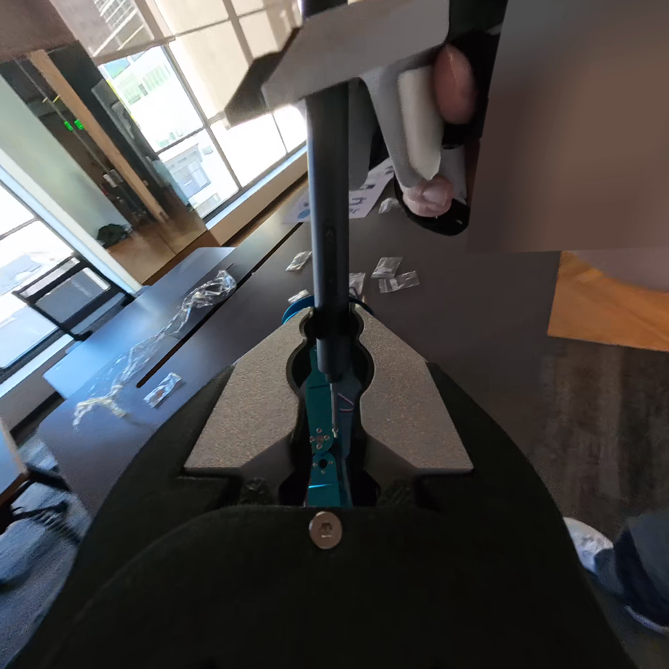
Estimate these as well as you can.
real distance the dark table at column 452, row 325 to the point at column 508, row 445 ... 33.5cm.
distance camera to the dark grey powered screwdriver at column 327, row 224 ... 11.6cm.
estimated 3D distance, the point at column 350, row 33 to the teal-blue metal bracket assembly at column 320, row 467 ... 26.3cm.
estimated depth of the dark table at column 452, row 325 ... 38.0cm.
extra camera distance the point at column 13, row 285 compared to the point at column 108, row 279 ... 43.0cm.
